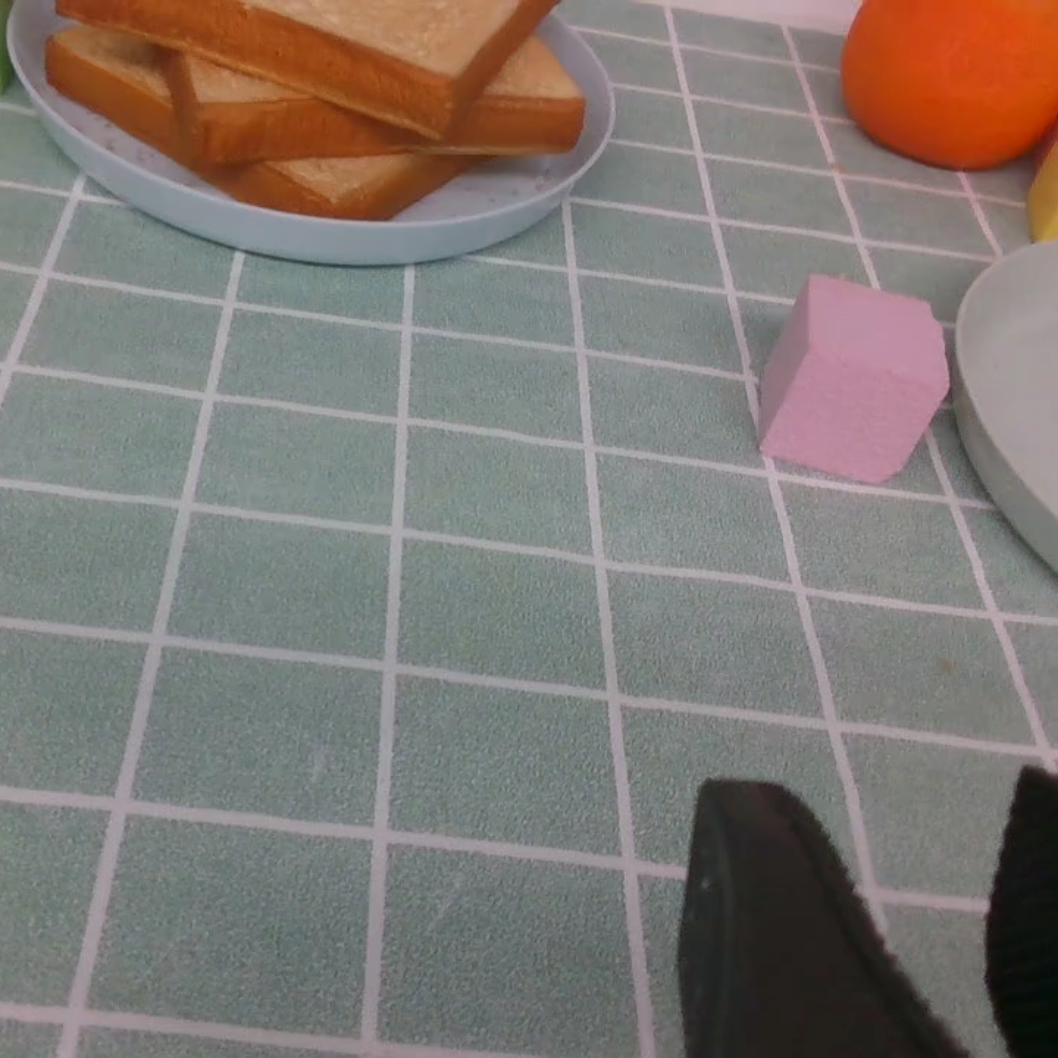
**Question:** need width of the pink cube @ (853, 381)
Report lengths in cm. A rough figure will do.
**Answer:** 4

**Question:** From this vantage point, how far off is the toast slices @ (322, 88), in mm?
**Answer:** 354

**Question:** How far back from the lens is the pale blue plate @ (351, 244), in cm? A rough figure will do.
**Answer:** 36

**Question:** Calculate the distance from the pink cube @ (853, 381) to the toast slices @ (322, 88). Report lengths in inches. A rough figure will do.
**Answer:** 6

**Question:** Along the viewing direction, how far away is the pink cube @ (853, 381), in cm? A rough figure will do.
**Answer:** 32

